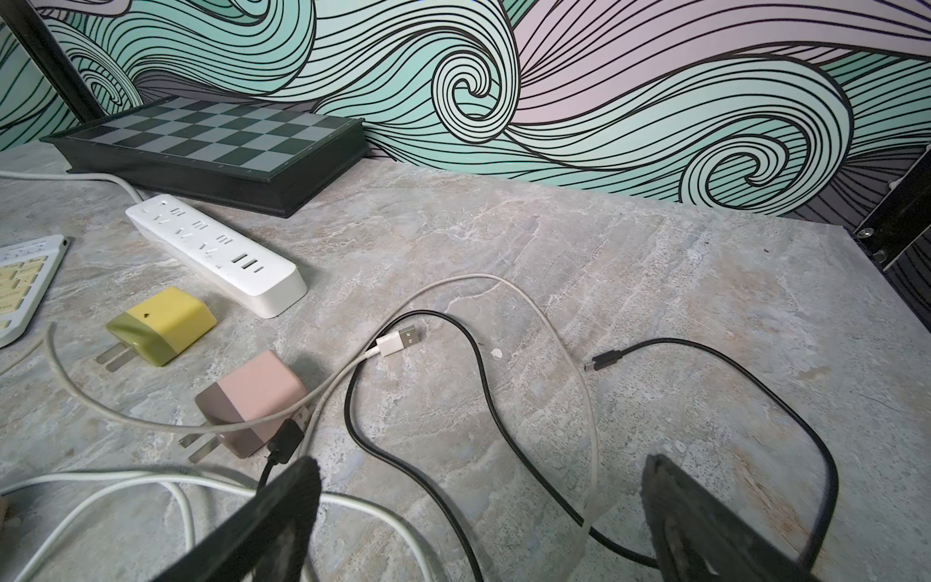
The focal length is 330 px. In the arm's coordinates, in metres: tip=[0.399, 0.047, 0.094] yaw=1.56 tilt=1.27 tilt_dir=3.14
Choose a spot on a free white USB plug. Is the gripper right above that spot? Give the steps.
Free white USB plug: pixel (397, 343)
Going straight down, the gripper lands at: (477, 548)
Gap right in the image ≈ -0.057 m
Gap up in the image ≈ 0.109 m
Image right, in the arm's axes = (cos(yaw), sin(yaw)) = (cos(1.56), sin(1.56)) = (0.011, 1.000)
Image up, in the arm's axes = (-sin(yaw), cos(yaw)) = (-1.000, 0.011)
Move = gap right * image right + gap up * image up = -0.057 * (0.011, 1.000) + 0.109 * (-1.000, 0.011) = (-0.110, -0.056) m
New position = tip + move = (0.399, 0.047) + (-0.110, -0.056) = (0.289, -0.009) m
Distance to move = sqrt((-0.110)^2 + (-0.056)^2) = 0.123 m
Lined up (within 0.02 m)? 0.123 >= 0.02, so no
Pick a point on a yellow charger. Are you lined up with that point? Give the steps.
Yellow charger: pixel (161, 323)
Going straight down, the gripper lands at: (477, 548)
Gap right in the image ≈ -0.223 m
Gap up in the image ≈ 0.114 m
Image right, in the arm's axes = (cos(yaw), sin(yaw)) = (cos(1.56), sin(1.56)) = (0.011, 1.000)
Image up, in the arm's axes = (-sin(yaw), cos(yaw)) = (-1.000, 0.011)
Move = gap right * image right + gap up * image up = -0.223 * (0.011, 1.000) + 0.114 * (-1.000, 0.011) = (-0.116, -0.222) m
New position = tip + move = (0.399, 0.047) + (-0.116, -0.222) = (0.283, -0.175) m
Distance to move = sqrt((-0.116)^2 + (-0.222)^2) = 0.250 m
Lined up (within 0.02 m)? 0.250 >= 0.02, so no
